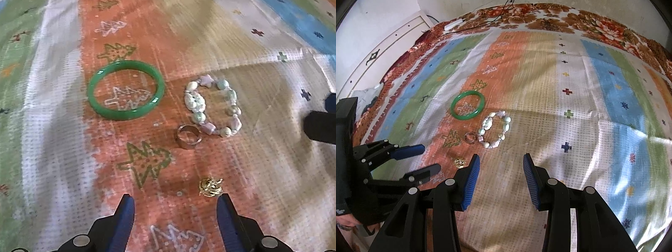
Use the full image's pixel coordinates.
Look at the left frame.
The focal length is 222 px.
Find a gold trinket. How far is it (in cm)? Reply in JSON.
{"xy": [210, 187], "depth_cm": 16.4}
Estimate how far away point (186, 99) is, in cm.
20.2
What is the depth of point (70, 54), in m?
0.225
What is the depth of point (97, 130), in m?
0.181
